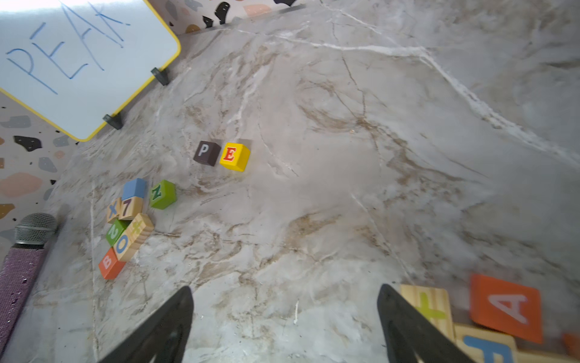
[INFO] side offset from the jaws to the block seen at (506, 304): Right: 14.2 cm
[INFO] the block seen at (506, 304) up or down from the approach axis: Down
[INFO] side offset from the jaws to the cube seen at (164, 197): Left: 17.2 cm
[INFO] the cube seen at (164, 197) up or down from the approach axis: Down
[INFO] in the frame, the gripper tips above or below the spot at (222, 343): Above
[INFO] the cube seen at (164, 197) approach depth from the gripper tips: 18.0 cm
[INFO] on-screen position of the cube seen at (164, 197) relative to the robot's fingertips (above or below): Above
